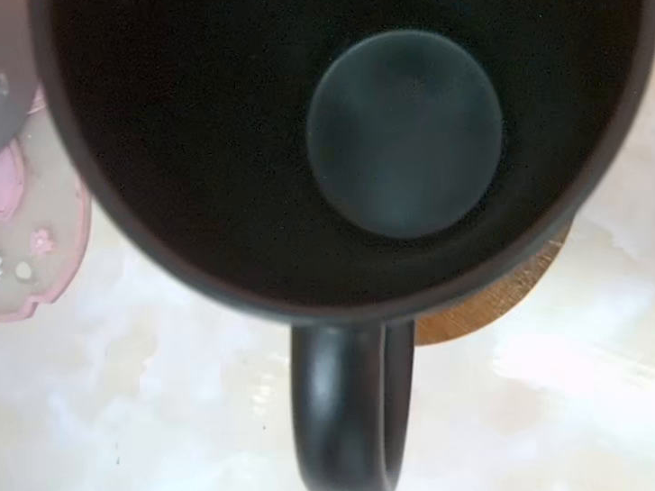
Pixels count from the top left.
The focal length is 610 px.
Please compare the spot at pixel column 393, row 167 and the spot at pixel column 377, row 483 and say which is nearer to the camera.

the spot at pixel column 377, row 483

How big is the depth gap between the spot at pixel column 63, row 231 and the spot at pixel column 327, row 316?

0.134 meters

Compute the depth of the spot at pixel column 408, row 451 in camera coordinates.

0.187 meters

